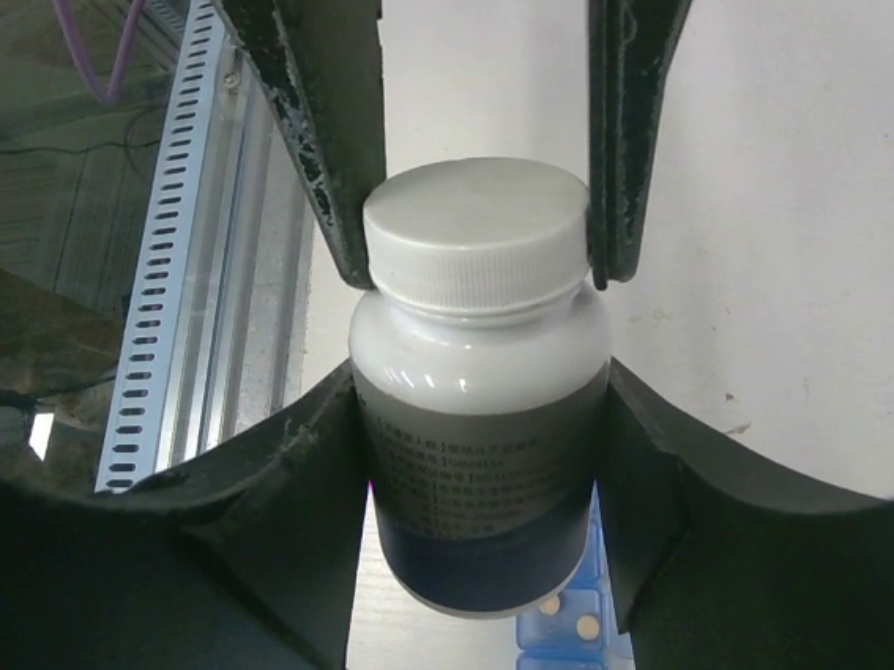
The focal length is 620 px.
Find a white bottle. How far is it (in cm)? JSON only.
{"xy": [480, 342], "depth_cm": 10.0}
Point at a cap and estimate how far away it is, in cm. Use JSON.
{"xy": [473, 237], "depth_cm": 9.4}
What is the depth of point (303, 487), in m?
0.086
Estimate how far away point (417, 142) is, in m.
0.383
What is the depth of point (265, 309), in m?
0.372
